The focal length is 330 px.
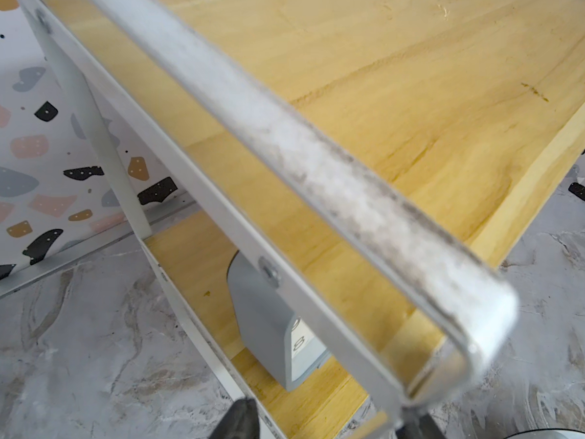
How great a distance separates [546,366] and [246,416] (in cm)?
47.1

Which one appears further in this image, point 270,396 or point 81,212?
point 81,212

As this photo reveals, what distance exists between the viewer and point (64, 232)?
17.97 inches

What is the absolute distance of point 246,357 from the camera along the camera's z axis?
22.1 centimetres

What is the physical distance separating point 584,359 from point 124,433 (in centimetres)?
55.3

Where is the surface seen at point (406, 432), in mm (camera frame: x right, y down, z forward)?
(28, 49, 77)

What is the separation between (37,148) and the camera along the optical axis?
0.378 meters

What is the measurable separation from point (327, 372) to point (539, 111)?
183mm

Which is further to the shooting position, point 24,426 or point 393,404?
point 24,426

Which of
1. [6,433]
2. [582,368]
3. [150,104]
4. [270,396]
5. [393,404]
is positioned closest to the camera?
[393,404]

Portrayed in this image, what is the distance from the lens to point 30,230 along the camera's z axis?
0.426m

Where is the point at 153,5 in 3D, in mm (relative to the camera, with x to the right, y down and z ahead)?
(-30, -44, 78)

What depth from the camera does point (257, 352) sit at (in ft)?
0.676

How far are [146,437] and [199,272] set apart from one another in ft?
0.619

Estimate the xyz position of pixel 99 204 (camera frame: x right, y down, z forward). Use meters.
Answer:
(-0.249, -0.017, 0.464)

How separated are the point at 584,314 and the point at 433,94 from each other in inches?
20.54

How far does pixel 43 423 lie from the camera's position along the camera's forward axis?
1.104ft

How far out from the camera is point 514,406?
357mm

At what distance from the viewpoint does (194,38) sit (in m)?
0.072

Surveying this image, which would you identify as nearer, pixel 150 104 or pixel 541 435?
pixel 150 104

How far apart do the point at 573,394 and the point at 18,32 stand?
68.3cm

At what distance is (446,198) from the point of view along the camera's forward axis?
0.288 ft

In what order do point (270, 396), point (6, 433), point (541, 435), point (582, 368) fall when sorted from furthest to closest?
point (582, 368)
point (6, 433)
point (541, 435)
point (270, 396)
